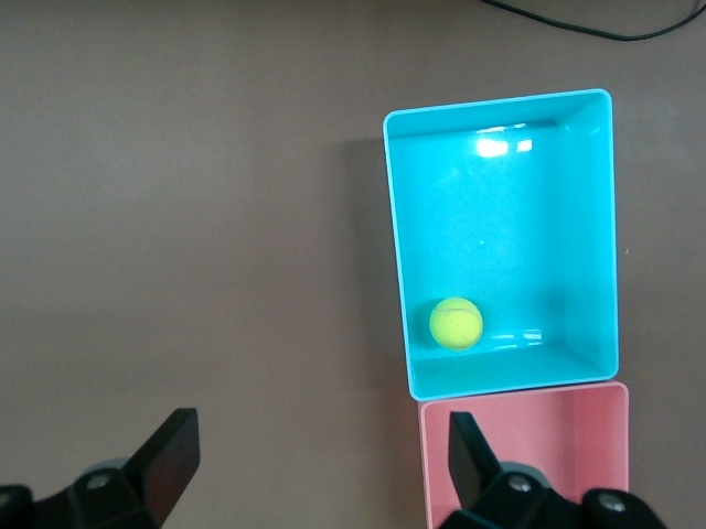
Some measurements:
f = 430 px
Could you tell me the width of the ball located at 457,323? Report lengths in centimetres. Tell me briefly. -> The ball located at 457,323 is approximately 6.3 cm in width.
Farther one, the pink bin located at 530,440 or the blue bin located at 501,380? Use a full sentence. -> Given the pink bin located at 530,440 and the blue bin located at 501,380, the farther one from the lens is the pink bin.
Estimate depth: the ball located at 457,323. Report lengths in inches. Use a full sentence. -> From the viewpoint of this photo, the ball located at 457,323 is 20.1 in away.
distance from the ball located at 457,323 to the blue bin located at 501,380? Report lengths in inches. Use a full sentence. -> The distance of the ball located at 457,323 from the blue bin located at 501,380 is about 3.2 in.
